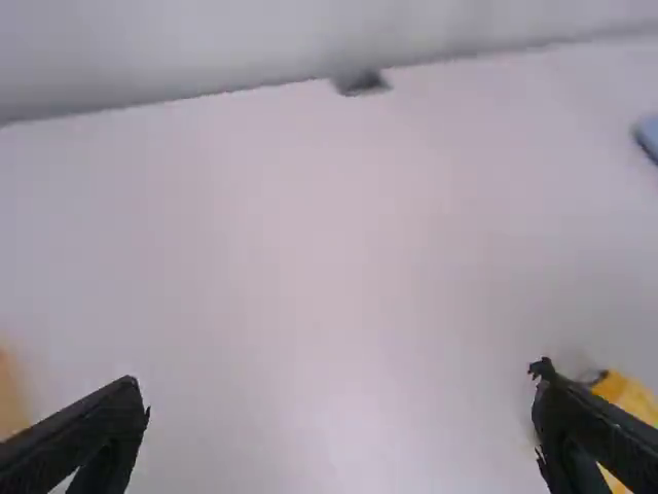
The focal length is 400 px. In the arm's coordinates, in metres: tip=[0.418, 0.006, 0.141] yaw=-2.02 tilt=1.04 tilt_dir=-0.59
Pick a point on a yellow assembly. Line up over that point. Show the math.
Yellow assembly: at (635, 397)
Going straight down, the gripper lands at: (271, 461)
Offset right in the image ≈ 0.255 m
Offset up in the image ≈ 0.041 m
Image right, in the arm's axes = (cos(yaw), sin(yaw)) = (cos(-2.02), sin(-2.02)) = (-0.434, -0.901)
Image up, in the arm's axes = (-sin(yaw), cos(yaw)) = (0.901, -0.434)
Move = offset right · image right + offset up · image up = 0.255 · (-0.434, -0.901) + 0.041 · (0.901, -0.434) = (-0.074, -0.248) m
New position = tip + move = (0.418, 0.006) + (-0.074, -0.248) = (0.344, -0.242) m
Distance to move = √((-0.074)² + (-0.248)²) = 0.259 m
Lined up already (within 0.02 m)? 0.259 ≥ 0.02, so no
